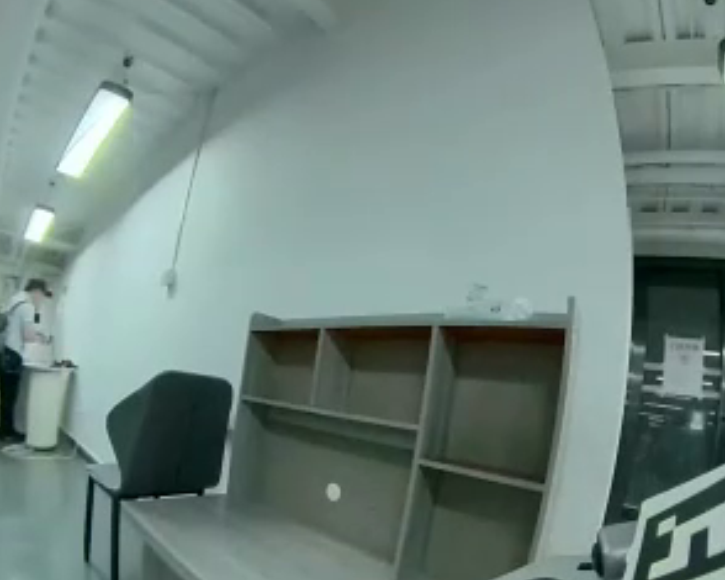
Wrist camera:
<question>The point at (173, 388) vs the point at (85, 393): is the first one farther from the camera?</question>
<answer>Nope</answer>
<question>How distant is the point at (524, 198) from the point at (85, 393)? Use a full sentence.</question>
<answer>The straight-line distance between the point at (85, 393) and the point at (524, 198) is 335.5 centimeters.</answer>
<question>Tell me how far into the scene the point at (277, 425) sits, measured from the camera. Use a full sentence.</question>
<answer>The point at (277, 425) is at a depth of 109.6 centimeters.</answer>
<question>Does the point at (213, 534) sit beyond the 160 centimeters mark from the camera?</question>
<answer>Nope</answer>
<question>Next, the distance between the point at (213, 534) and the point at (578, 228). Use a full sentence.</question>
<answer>Between the point at (213, 534) and the point at (578, 228), the distance is 107.0 centimeters.</answer>
